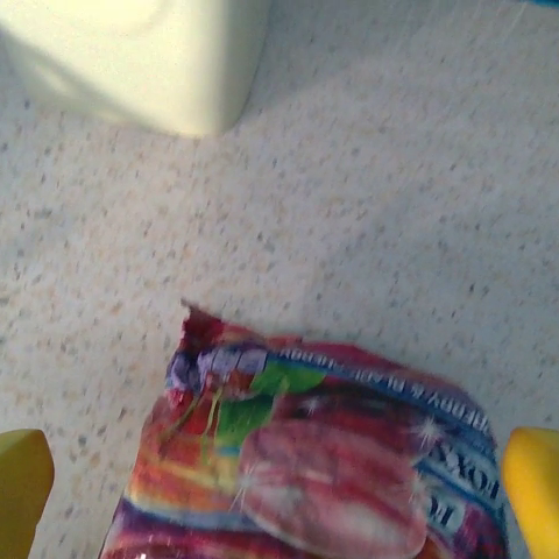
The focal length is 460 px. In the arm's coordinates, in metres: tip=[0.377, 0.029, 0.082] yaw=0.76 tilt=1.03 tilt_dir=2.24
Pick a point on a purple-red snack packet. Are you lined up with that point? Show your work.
Purple-red snack packet: pixel (326, 454)
Going straight down, the gripper lands at: (260, 478)
Gap right in the image ≈ 0.018 m
Gap up in the image ≈ 0.005 m
Image right, in the arm's axes = (cos(yaw), sin(yaw)) = (cos(0.76), sin(0.76)) = (0.725, 0.689)
Image up, in the arm's axes = (-sin(yaw), cos(yaw)) = (-0.689, 0.725)
Move = gap right * image right + gap up * image up = 0.018 * (0.725, 0.689) + 0.005 * (-0.689, 0.725) = (0.010, 0.016) m
Goal = tip + move = (0.377, 0.029) + (0.010, 0.016) = (0.387, 0.045) m
Distance to move = sqrt(0.010^2 + 0.016^2) = 0.019 m
Lined up (within 0.02 m)? 0.019 < 0.02, so yes
